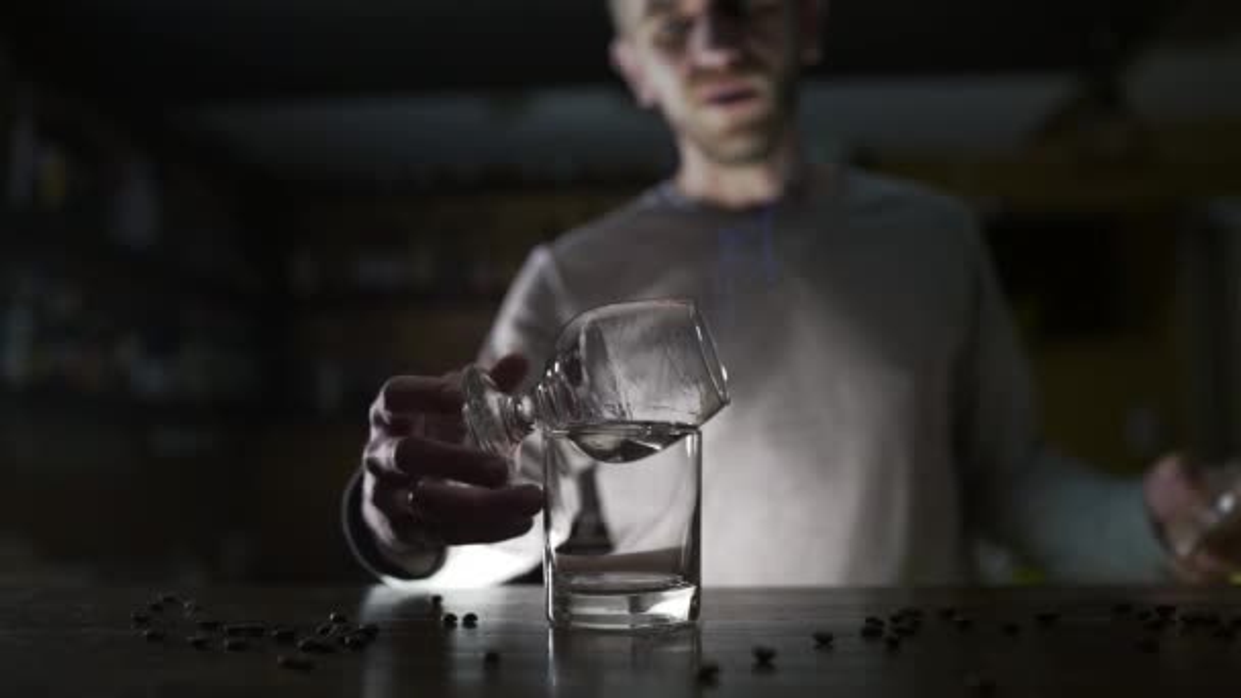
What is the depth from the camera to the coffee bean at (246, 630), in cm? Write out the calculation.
Edge pixels: (224, 630), (268, 630)
Actual span across the view ≈ 2.5 cm
Span in pixels = 268 − 224 = 44 px
Focal length ≈ 1160 px
Distance = focal length × actual span ÷ span in pixels = 1160 × 2.5 ÷ 44 = 65.9 cm
